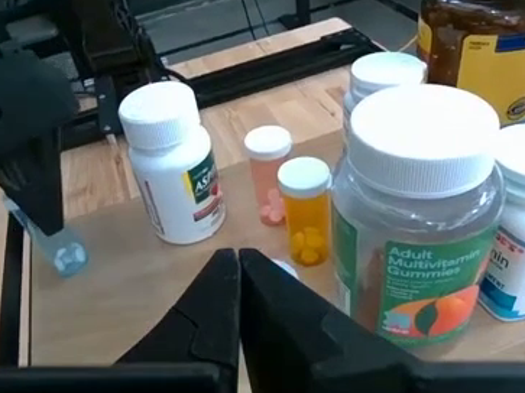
Q: Looking at the white bottle seen at 168,137, how wide is it in centimetres?
A: 4.6 cm
Q: How long is the white bottle seen at 168,137 in actual size in centimetres?
A: 10.0 cm
Q: i need the depth for the white cap seen at 423,126
Report lengths in centimetres.
A: 16.2 cm
